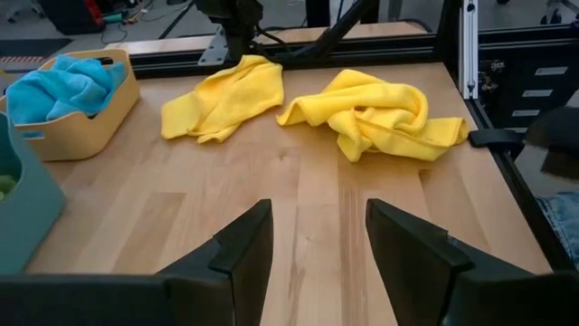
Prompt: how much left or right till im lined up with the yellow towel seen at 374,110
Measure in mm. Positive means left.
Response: -94

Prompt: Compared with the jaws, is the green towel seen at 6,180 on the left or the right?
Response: left

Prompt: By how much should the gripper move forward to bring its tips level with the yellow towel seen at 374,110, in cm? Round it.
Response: 28

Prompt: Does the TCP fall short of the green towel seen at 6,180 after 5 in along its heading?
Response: yes

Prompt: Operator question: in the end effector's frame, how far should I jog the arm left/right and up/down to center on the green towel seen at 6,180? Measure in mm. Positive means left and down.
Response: 322, 68

